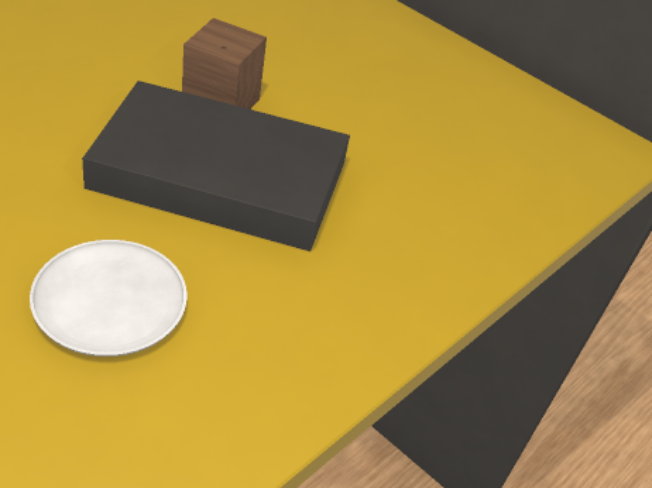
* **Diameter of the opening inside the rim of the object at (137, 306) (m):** 0.13
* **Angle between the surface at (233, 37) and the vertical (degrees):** 90
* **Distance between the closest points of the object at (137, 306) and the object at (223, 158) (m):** 0.06
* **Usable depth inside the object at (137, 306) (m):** 0.01
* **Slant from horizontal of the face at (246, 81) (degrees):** 90
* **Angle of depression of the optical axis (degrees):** 43
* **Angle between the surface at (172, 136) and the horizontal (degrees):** 0
